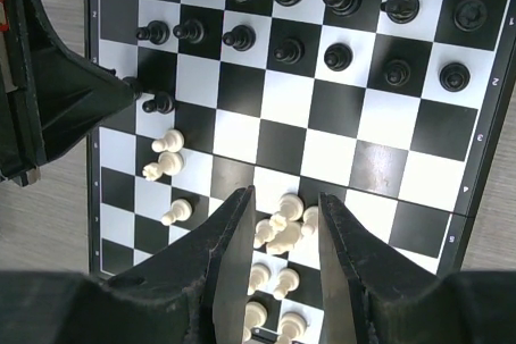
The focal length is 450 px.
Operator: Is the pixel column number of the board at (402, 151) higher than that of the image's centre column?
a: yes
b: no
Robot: a
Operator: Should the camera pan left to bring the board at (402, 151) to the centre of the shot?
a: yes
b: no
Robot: b
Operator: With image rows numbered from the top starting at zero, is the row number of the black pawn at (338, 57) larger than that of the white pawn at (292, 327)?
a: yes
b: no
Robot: b
